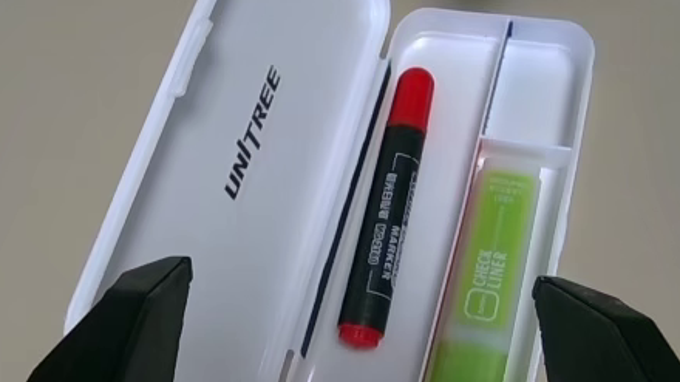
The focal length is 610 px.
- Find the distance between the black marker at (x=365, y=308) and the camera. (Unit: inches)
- 9.2 inches
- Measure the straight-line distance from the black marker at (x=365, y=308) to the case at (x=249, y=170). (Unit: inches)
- 2.6 inches
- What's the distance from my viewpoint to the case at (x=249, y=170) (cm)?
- 22.4 centimeters
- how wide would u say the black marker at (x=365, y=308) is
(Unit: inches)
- 0.7 inches
